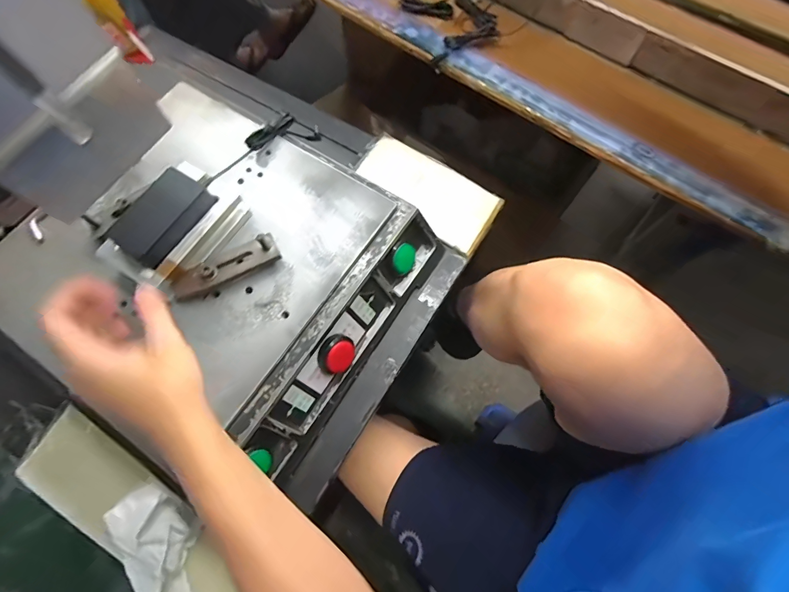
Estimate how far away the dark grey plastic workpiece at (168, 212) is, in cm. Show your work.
Edge pixels: (195, 180), (126, 255)
True size ≈ 10.3 cm
Size in pixels = √((195 - 126)² + (255 - 180)²) = 102 px
Focal length ≈ 380 px
Depth = focal length × true size / size in pixels = 380 × 10.3 / 102 = 38.4 cm
